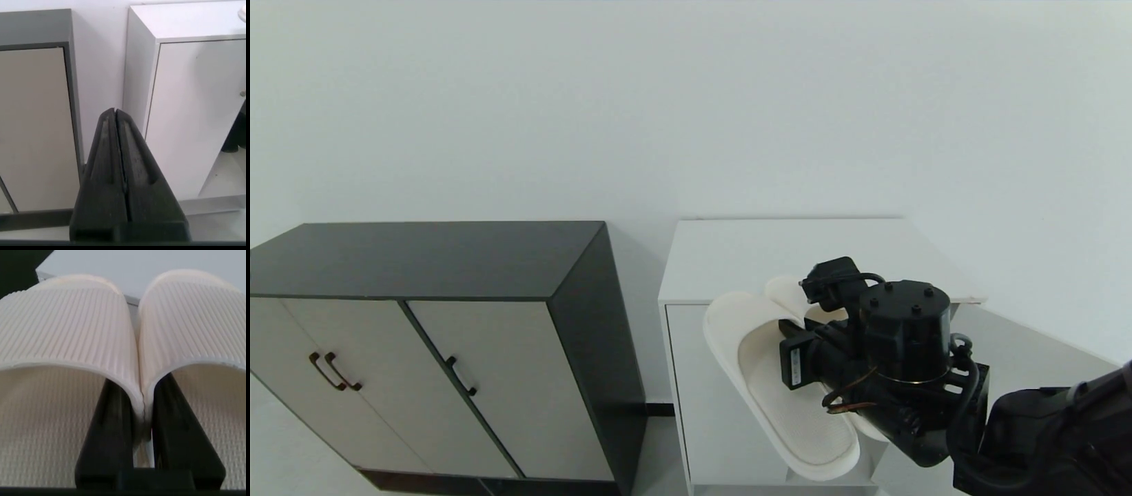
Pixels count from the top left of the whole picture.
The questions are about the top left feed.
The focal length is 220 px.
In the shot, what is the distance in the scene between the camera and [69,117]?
57.2 centimetres

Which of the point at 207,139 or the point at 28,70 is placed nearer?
the point at 28,70

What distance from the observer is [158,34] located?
0.49 m

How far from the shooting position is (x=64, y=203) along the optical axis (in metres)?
0.83

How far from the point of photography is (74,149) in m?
0.65

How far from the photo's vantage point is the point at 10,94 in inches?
19.53

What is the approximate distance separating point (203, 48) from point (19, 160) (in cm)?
58.0

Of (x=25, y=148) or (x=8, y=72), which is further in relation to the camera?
(x=25, y=148)

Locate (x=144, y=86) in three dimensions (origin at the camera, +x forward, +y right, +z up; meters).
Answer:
(0.593, 0.054, 0.096)

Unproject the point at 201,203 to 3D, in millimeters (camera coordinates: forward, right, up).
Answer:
(1039, 350, -368)

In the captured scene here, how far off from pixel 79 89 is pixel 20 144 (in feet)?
1.11

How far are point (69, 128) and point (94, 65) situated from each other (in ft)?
1.00

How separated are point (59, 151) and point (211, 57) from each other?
0.47m

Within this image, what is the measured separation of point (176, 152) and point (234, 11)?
43.1cm

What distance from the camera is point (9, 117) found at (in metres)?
0.54

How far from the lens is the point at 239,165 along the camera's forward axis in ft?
3.48

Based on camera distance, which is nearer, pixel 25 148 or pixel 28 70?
pixel 28 70

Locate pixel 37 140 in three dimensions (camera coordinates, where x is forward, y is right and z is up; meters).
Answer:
(0.602, -0.243, -0.049)

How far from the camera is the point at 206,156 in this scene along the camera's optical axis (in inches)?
30.24

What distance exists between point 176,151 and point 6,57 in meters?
0.55

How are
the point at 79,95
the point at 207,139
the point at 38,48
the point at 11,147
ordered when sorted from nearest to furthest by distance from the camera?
the point at 38,48, the point at 11,147, the point at 207,139, the point at 79,95

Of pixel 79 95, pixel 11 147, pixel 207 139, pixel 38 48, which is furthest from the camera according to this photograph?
pixel 79 95

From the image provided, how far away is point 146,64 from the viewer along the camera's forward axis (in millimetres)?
557
